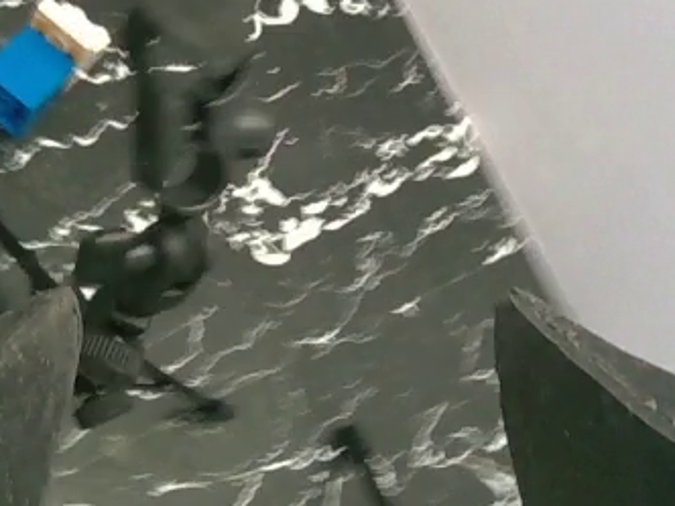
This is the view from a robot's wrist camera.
Best lateral move for the gripper to clear the small blue block at pixel <27, 74>: right.
versus the tripod at pixel <165, 267>, the small blue block at pixel <27, 74> in camera depth: farther
Left/right direction to push the tripod at pixel <165, 267> to the small blue block at pixel <27, 74>: left.
Along the image's vertical axis, the small blue block at pixel <27, 74> is displaced from the tripod at pixel <165, 267> in this direction: up.
